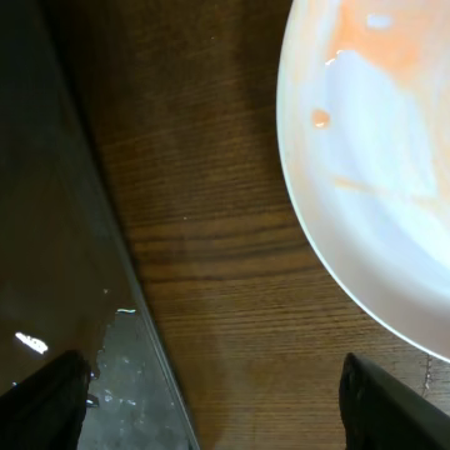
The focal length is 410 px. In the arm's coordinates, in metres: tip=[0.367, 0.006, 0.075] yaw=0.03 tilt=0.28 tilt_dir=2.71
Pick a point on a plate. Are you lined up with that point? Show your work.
Plate: at (446, 99)
Where the gripper would land: (261, 249)
Offset right in the picture ≈ 0.060 m
Offset up in the picture ≈ 0.061 m
Picture right, in the arm's axes = (cos(yaw), sin(yaw)) = (cos(0.03), sin(0.03)) = (1.000, 0.030)
Picture up, in the arm's axes = (-sin(yaw), cos(yaw)) = (-0.030, 1.000)
Move = offset right · picture right + offset up · picture up = 0.060 · (1.000, 0.030) + 0.061 · (-0.030, 1.000) = (0.058, 0.063) m
Target = tip + move = (0.367, 0.006) + (0.058, 0.063) = (0.425, 0.069) m
Length of the move = √(0.058² + 0.063²) = 0.086 m
Lined up (within 0.02 m)? 0.086 ≥ 0.02, so no
